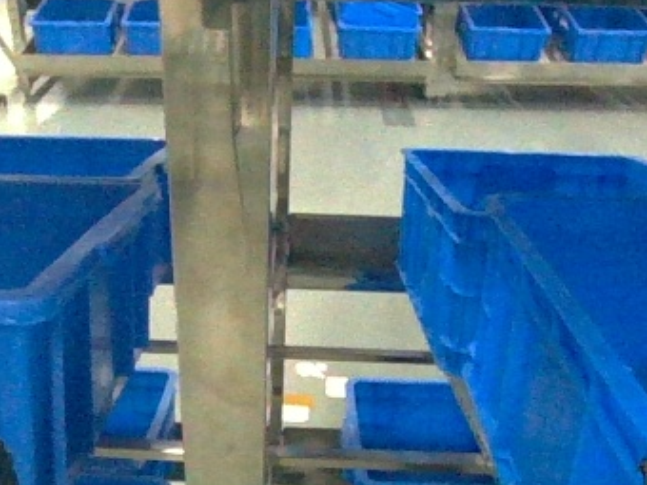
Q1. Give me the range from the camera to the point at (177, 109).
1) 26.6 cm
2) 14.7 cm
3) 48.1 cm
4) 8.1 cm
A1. 1

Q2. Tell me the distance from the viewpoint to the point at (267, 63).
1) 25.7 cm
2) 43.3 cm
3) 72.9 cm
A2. 1

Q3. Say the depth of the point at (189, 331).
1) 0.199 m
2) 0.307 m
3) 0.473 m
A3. 2

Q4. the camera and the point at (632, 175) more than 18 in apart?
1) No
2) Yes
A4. 2

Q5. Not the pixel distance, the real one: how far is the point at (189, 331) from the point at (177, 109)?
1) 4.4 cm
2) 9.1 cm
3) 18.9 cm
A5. 2

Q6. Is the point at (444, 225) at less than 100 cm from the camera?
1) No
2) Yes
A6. 2

